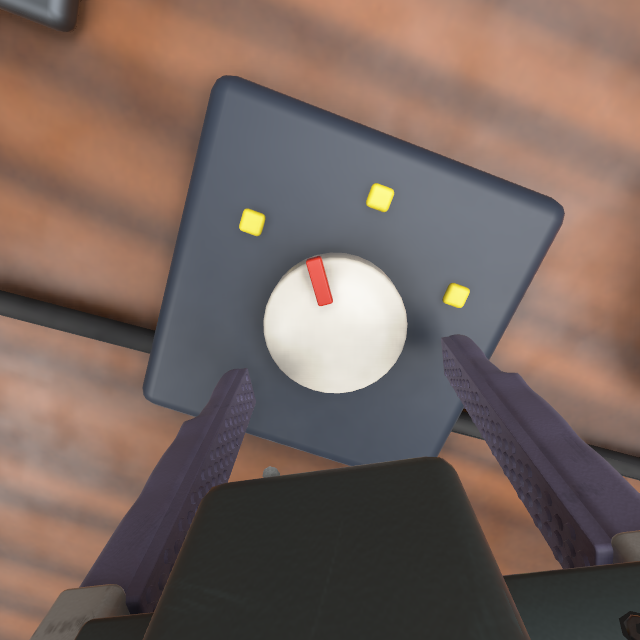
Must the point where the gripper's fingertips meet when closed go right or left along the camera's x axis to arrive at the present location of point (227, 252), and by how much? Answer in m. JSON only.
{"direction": "left", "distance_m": 0.052}

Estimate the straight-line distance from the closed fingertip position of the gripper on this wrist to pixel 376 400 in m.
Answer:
0.039

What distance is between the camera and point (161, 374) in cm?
19.5

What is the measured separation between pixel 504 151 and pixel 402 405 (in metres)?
0.126

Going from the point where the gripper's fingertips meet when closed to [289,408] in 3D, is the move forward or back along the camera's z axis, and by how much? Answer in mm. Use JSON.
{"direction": "forward", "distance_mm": 32}

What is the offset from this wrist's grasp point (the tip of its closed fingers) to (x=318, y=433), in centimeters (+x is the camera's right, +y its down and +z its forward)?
(-1.1, 3.7, 3.6)

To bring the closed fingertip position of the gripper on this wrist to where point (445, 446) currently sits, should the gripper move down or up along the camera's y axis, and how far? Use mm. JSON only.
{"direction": "down", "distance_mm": 50}

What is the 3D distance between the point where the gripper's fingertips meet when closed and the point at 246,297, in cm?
5.6

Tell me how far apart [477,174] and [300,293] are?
0.089 meters

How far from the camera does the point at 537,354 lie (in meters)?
0.205

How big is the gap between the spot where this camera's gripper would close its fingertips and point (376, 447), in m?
0.061

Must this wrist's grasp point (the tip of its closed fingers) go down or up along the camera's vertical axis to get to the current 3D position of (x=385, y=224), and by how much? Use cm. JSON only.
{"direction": "up", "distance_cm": 6.2}

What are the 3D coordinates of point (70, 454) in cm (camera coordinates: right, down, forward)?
(-14.7, 7.9, 23.4)

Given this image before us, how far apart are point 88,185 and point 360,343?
14.7cm

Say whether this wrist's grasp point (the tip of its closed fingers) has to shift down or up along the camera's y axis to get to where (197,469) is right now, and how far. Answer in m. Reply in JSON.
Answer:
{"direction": "down", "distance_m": 0.019}

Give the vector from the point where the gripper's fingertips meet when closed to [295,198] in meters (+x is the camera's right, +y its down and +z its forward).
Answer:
(-0.021, -0.073, 0.000)

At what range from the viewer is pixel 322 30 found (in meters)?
0.163

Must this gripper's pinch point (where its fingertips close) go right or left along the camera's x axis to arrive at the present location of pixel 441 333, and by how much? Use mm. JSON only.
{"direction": "right", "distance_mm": 46}

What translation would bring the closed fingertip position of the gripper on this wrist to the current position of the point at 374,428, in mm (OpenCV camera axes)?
(17, 34, 34)

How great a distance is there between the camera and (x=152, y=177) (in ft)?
0.602
